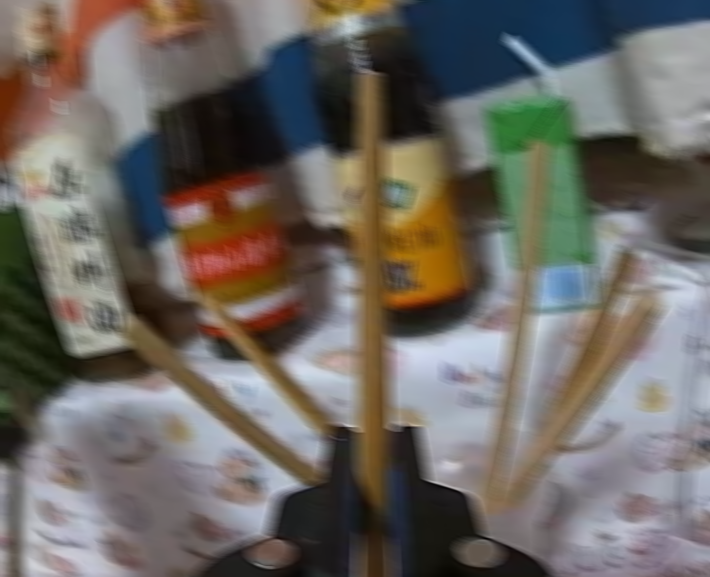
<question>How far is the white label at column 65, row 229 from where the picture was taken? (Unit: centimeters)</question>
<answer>31 cm.</answer>
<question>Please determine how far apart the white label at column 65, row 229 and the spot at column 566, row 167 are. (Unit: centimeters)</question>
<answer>29 cm.</answer>
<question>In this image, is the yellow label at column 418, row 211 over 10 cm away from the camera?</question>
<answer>Yes.</answer>
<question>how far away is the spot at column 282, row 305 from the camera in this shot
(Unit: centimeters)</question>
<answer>32 cm.</answer>
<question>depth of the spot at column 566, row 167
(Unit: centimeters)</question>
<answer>25 cm.</answer>
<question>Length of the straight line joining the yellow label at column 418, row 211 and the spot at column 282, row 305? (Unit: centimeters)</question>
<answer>10 cm.</answer>
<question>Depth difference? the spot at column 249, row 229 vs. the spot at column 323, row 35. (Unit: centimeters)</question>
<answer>4 cm.</answer>
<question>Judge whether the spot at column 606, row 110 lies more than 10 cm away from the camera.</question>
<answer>Yes.</answer>
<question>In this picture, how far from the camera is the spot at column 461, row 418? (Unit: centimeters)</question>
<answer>28 cm.</answer>
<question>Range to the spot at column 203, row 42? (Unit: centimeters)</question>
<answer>29 cm.</answer>
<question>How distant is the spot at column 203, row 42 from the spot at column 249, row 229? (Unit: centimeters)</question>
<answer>11 cm.</answer>
